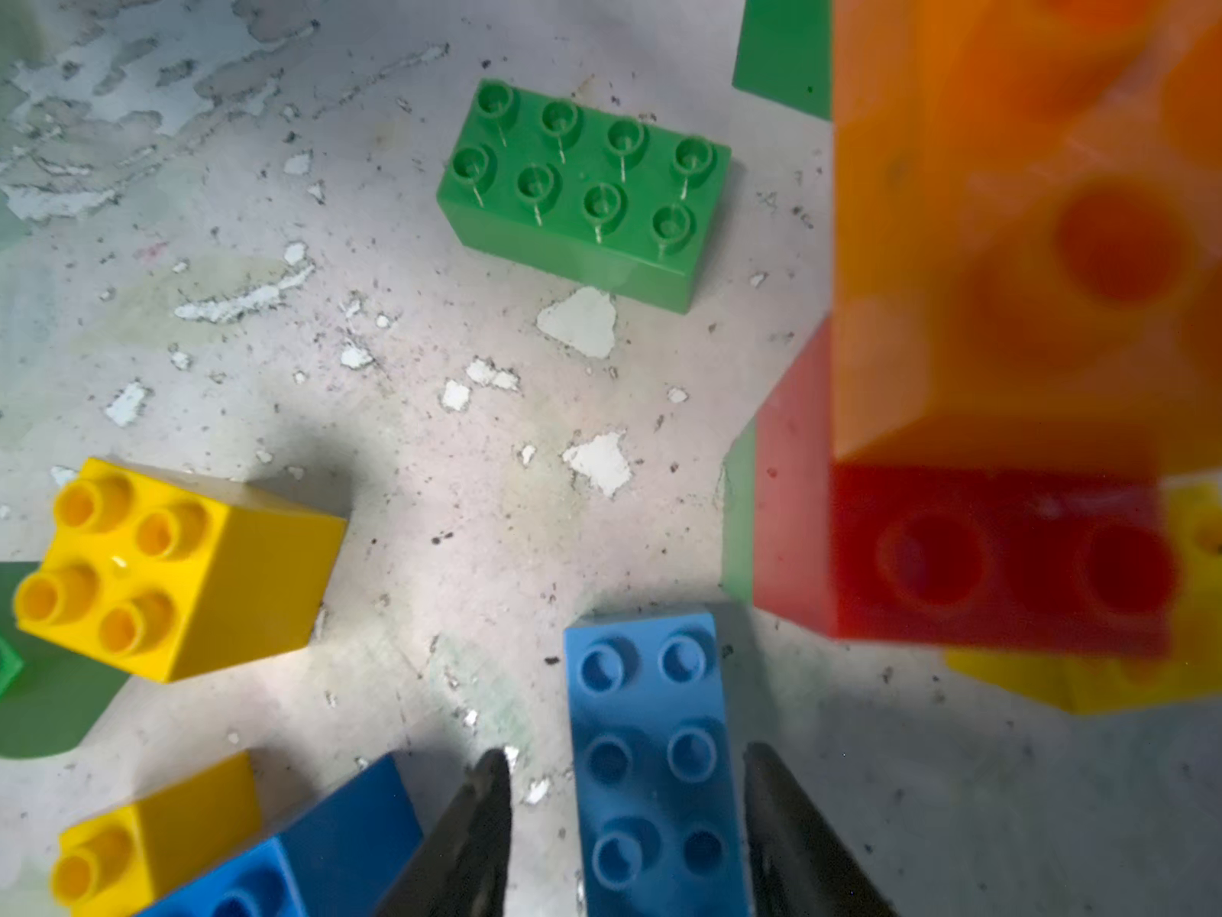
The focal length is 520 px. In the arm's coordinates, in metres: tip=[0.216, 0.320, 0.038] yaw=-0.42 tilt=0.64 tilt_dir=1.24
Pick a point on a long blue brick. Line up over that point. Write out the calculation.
Long blue brick: pixel (656, 753)
Going straight down, the gripper lands at: (619, 762)
Gap right in the image ≈ 0.007 m
Gap up in the image ≈ 0.001 m
Image right, in the arm's axes = (cos(yaw), sin(yaw)) = (cos(-0.42), sin(-0.42)) = (0.913, -0.408)
Image up, in the arm's axes = (-sin(yaw), cos(yaw)) = (0.408, 0.913)
Move = gap right × image right + gap up × image up = 0.007 × (0.913, -0.408) + 0.001 × (0.408, 0.913) = (0.007, -0.002) m
New position = tip + move = (0.216, 0.320) + (0.007, -0.002) = (0.223, 0.318) m
Length of the move = √(0.007² + (-0.002)²) = 0.007 m
Lined up before the move (within 0.02 m)? 0.007 < 0.02, so yes
